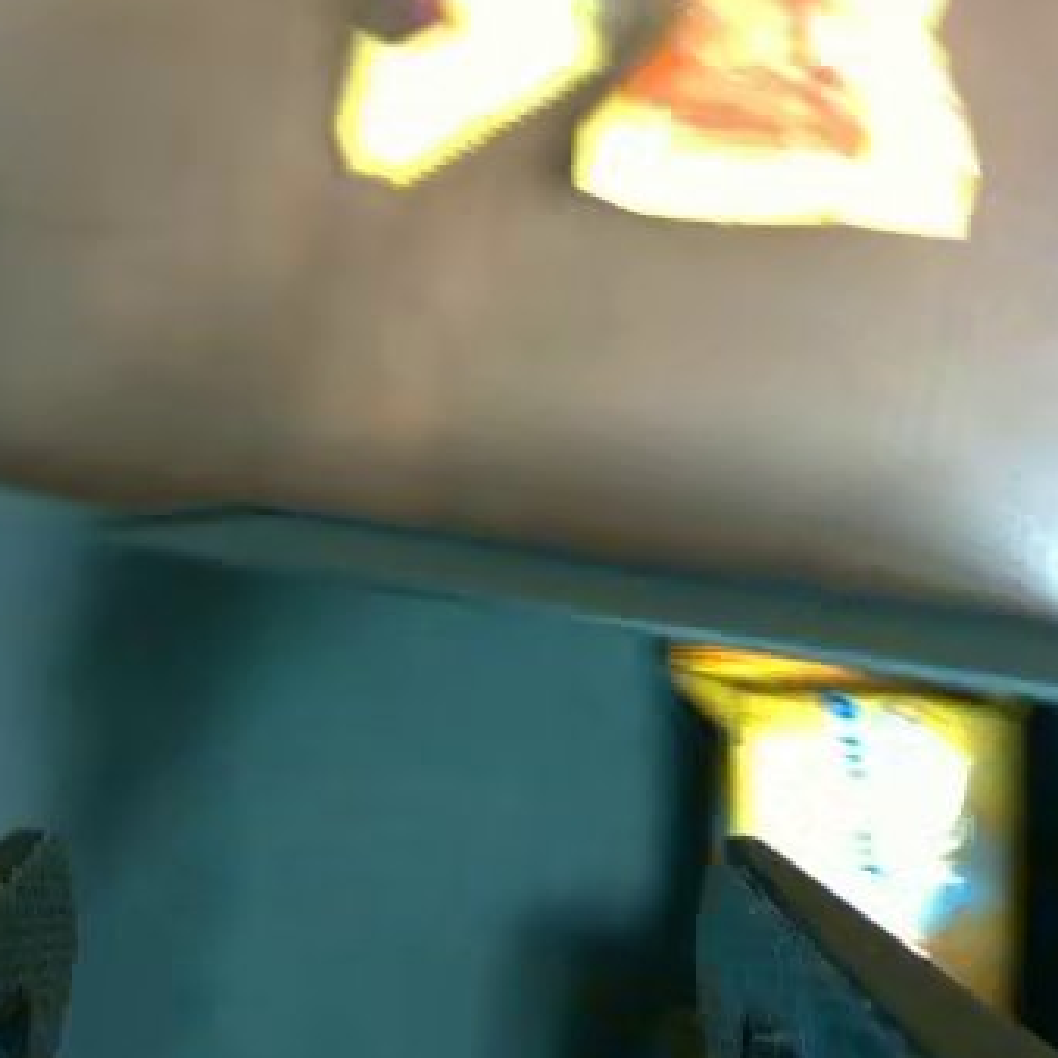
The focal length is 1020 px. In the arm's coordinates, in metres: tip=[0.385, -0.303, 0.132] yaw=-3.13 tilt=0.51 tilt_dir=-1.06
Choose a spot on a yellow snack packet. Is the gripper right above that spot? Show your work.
Yellow snack packet: pixel (784, 120)
Where the gripper would land: (534, 677)
Offset right in the image: about 0.048 m
Offset up in the image: about 0.110 m
Image right, in the arm's axes = (cos(yaw), sin(yaw)) = (cos(-3.13), sin(-3.13)) = (-1.000, -0.012)
Image up, in the arm's axes = (-sin(yaw), cos(yaw)) = (0.012, -1.000)
Move = offset right * image right + offset up * image up = 0.048 * (-1.000, -0.012) + 0.110 * (0.012, -1.000) = (-0.047, -0.111) m
New position = tip + move = (0.385, -0.303) + (-0.047, -0.111) = (0.338, -0.414) m
Length of the move = sqrt((-0.047)^2 + (-0.111)^2) = 0.121 m
Lined up (within 0.02 m)? 0.121 >= 0.02, so no
